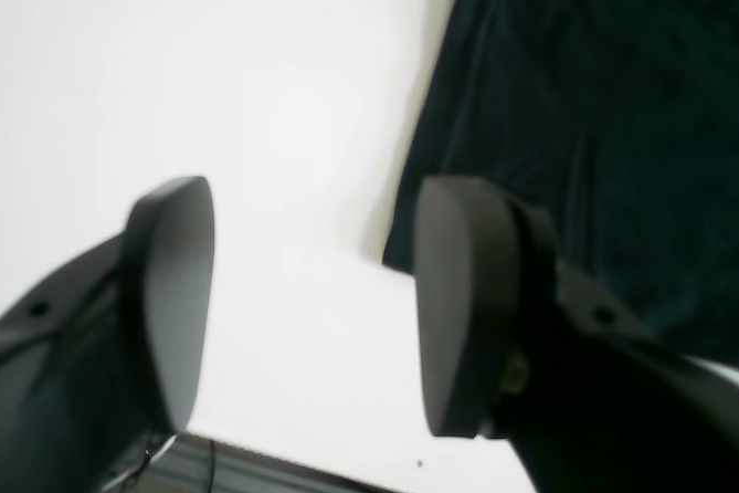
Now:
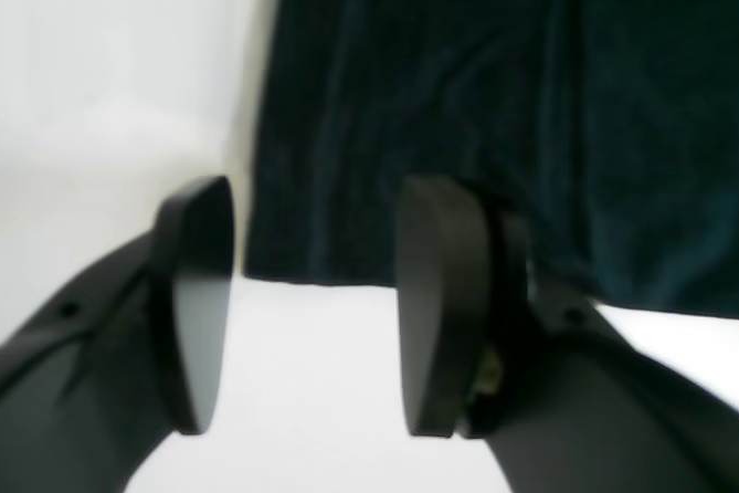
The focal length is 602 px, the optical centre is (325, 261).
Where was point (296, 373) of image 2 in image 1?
[401, 330]
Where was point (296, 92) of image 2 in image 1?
[422, 169]
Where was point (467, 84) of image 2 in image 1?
[523, 181]
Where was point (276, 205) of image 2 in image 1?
[402, 229]
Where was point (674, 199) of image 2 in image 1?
[655, 271]
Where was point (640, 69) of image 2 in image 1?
[634, 188]
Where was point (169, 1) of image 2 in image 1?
[359, 113]
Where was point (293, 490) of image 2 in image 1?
[389, 403]
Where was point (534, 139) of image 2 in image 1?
[562, 219]
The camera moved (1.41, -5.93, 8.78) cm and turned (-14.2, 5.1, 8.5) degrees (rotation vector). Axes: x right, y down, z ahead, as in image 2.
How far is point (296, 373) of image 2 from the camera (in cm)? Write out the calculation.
Same point in image 1: (401, 330)
Lens distortion: small
With the camera's turn undone = (401, 330) rotated by (14.2, -5.1, -8.5) degrees = (345, 172)
Disparity in y = 172 - 373 = -201 px
Pixels from centre = 172 - 261 = -89 px
Depth = (focal length * move down - pixels from centre * move ahead) / disparity = (602 * (-5.93) - (-89) * 8.78) / (-201) = (-3569.86 - (-781.42)) / (-201) = -2788.44 / (-201) = 13.9 cm
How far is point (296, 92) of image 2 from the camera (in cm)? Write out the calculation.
Same point in image 1: (422, 169)
Lens distortion: small
With the camera's turn undone = (422, 169) rotated by (14.2, -5.1, -8.5) degrees = (346, -2)
Disparity in y = -2 - 92 = -94 px
Pixels from centre = -2 - 261 = -263 px
Depth = (focal length * move down - pixels from centre * move ahead) / disparity = (602 * (-5.93) - (-263) * 8.78) / (-94) = (-3569.86 - (-2309.14)) / (-94) = -1260.72 / (-94) = 13.4 cm
